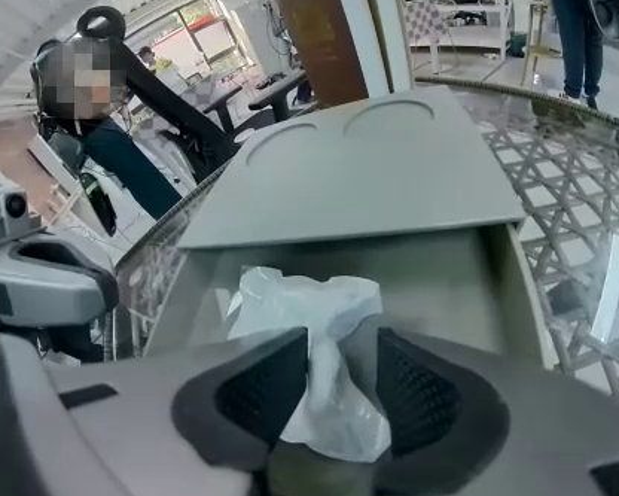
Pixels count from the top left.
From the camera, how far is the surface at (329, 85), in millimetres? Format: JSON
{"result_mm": 281}

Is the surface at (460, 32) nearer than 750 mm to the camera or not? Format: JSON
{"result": false}

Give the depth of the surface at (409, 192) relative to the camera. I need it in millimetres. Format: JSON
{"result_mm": 115}

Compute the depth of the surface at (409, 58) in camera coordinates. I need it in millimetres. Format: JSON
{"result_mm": 232}

